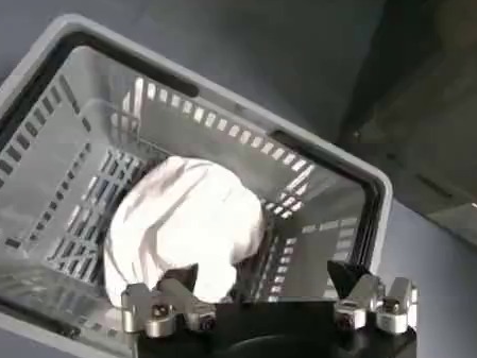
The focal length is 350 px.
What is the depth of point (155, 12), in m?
0.731
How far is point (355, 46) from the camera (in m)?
0.846
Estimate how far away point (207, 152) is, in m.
0.552
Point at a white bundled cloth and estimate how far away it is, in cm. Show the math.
Position in the image: (187, 229)
Endpoints: (107, 233), (263, 226)
Apparent span = √((263 − 107)² + (233 − 226)²) = 156 px
Physical span ≈ 25.0 cm
Distance from the camera = focal length × physical span / apparent span = 350 × 25.0 / 156 = 56.1 cm
